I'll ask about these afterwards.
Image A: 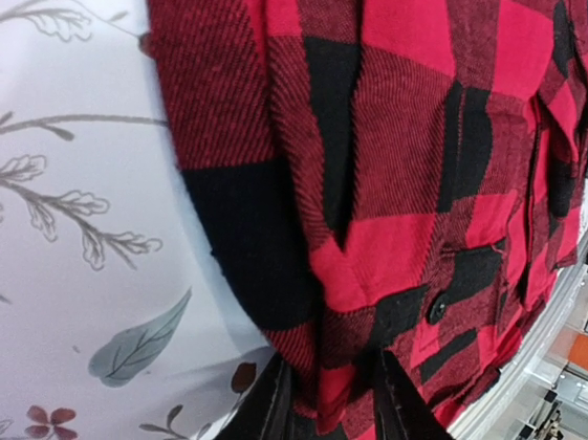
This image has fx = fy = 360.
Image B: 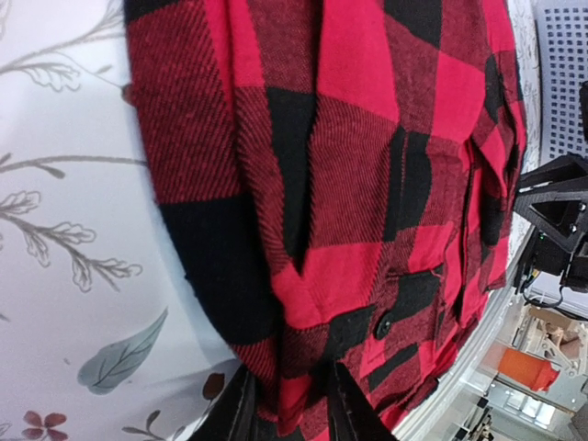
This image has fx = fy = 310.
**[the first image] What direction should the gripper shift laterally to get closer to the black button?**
Right.

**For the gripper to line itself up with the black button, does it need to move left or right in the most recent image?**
Right.

